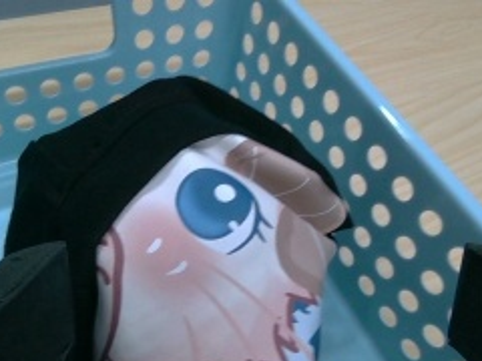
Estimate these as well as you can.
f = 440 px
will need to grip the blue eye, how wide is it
approximately 2.3cm
